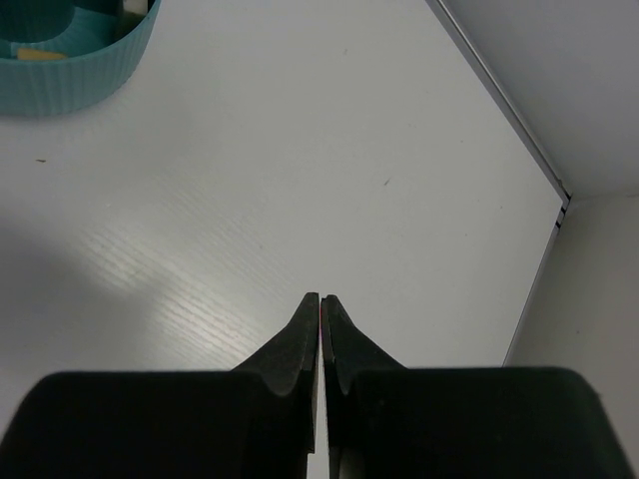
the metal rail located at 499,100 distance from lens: 21 inches
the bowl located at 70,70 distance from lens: 7 inches
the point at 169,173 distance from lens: 11 inches
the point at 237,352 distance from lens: 12 inches
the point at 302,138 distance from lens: 14 inches
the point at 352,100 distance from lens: 15 inches
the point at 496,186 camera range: 20 inches
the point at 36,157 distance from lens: 10 inches
